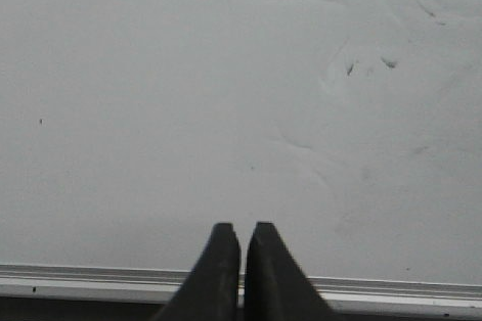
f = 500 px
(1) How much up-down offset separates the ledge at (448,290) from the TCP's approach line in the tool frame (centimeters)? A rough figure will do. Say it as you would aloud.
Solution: ten centimetres down
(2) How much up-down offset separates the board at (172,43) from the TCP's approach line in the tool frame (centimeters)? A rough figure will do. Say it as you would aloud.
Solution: two centimetres up
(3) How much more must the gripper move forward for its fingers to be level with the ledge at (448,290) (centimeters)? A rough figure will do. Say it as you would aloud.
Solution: eleven centimetres
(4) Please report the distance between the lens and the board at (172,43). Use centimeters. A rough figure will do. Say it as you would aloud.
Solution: twenty-three centimetres
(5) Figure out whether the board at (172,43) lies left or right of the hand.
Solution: left
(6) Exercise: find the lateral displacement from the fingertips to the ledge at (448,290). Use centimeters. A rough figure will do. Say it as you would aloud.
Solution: ten centimetres right
